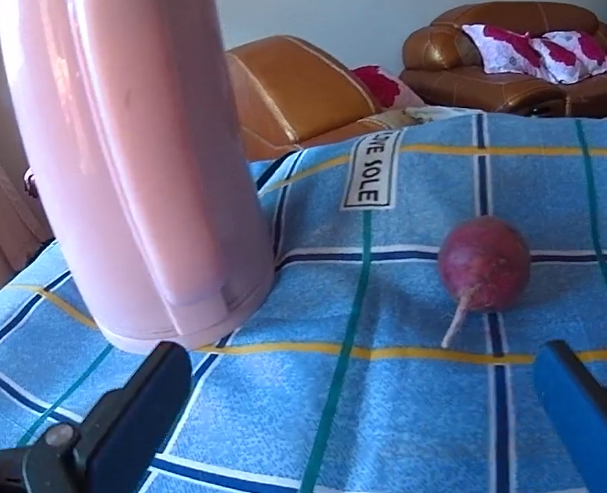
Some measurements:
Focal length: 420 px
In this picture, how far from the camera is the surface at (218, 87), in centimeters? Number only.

20.5

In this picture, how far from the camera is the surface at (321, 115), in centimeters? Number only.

106.5

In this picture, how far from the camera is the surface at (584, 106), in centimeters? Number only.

180.0

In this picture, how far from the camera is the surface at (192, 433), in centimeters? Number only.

18.5

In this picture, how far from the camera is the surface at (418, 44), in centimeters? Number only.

223.6

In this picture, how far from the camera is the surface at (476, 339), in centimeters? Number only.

20.0

